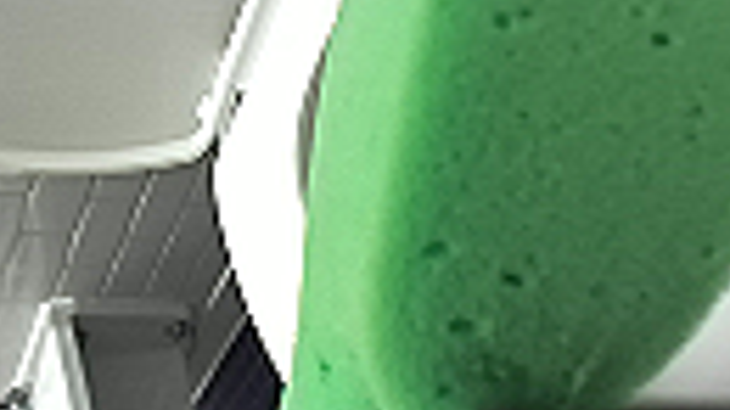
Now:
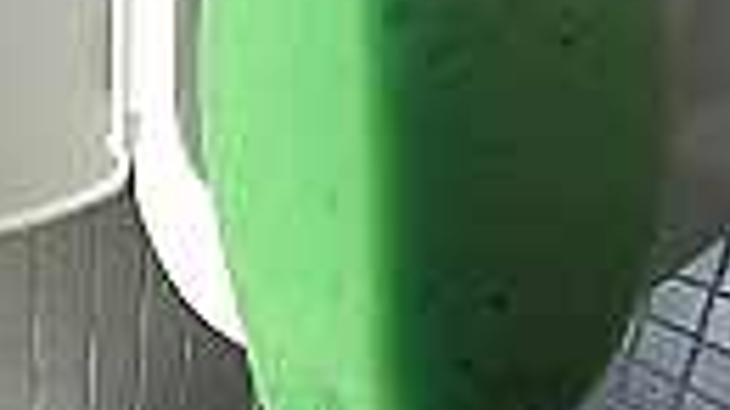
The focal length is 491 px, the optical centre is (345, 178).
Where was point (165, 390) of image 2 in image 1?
[139, 270]
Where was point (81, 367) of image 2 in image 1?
[66, 234]
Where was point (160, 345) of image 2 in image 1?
[146, 232]
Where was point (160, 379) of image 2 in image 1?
[137, 260]
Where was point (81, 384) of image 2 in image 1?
[60, 250]
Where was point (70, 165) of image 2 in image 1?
[149, 113]
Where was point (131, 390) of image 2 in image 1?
[108, 263]
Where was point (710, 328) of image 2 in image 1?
out of view
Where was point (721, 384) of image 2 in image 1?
out of view
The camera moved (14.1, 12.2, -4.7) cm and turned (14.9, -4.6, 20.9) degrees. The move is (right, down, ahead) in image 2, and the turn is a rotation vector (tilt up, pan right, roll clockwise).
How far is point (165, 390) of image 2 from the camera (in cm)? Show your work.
Same point in image 1: (139, 270)
Lens distortion: small
Corrected for the turn = (139, 270) rotated by (-14.9, 4.6, -20.9) degrees = (238, 474)
Parallax in y = 474 - 390 = 84 px
Pixels from centre = 474 - 178 = 296 px
Depth = (focal length × move down - pixels from centre × move ahead) / parallax = (491 × 12.2 - 296 × (-4.7)) / 84 = (5990.2 - (-1391.2)) / 84 = 7381.4 / 84 = 87.9 cm
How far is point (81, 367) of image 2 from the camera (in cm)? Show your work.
Same point in image 1: (66, 234)
Lens distortion: small
Corrected for the turn = (66, 234) rotated by (-14.9, 4.6, -20.9) degrees = (156, 460)
Parallax in y = 460 - 367 = 93 px
Pixels from centre = 460 - 178 = 282 px
Depth = (focal length × move down - pixels from centre × move ahead) / parallax = (491 × 12.2 - 282 × (-4.7)) / 93 = (5990.2 - (-1325.4)) / 93 = 7315.6 / 93 = 78.7 cm
